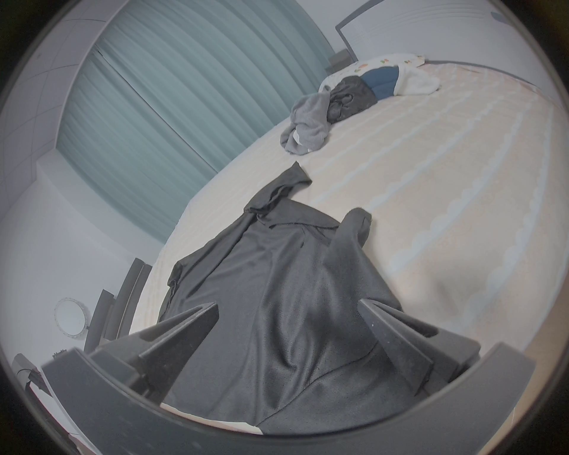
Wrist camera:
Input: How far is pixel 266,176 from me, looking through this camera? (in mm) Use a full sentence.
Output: Measured from the camera, pixel 266,176 is 442 millimeters away.
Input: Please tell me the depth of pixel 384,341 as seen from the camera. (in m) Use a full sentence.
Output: From the lens, pixel 384,341 is about 0.059 meters away.
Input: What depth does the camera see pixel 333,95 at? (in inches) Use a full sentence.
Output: Along the camera's viewing axis, pixel 333,95 is 14.6 inches out.
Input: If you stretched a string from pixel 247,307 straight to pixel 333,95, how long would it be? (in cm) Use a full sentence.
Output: Pixel 333,95 lies at a distance from pixel 247,307 of about 58.8 centimeters.
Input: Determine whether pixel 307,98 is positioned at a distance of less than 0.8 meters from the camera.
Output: yes
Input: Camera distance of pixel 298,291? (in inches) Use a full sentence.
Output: Relative to the camera, pixel 298,291 sits at a depth of 6.6 inches.
